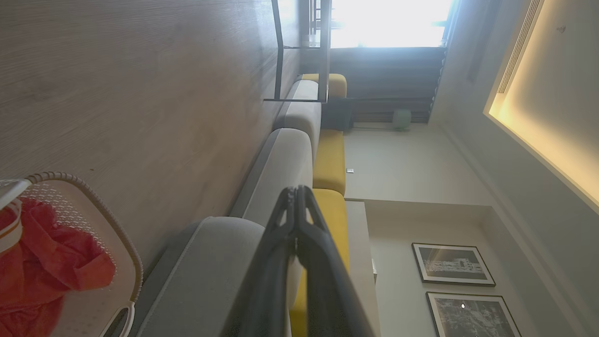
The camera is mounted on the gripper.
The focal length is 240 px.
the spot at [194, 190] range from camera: 92cm
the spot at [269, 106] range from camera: 189cm
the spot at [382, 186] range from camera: 285cm
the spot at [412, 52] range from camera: 348cm
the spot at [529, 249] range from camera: 218cm
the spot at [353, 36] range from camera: 349cm
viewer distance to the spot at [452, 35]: 321cm
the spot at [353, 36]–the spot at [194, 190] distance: 349cm
